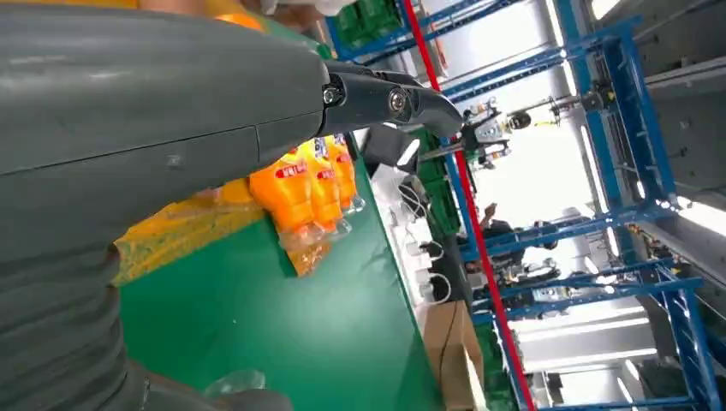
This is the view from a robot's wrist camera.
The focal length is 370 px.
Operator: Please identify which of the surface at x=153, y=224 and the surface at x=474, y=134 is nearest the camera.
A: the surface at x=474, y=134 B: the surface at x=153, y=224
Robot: B
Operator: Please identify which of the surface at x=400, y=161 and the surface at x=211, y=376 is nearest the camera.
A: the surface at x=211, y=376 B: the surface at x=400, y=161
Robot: A
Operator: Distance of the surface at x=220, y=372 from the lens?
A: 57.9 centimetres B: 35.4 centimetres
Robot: B
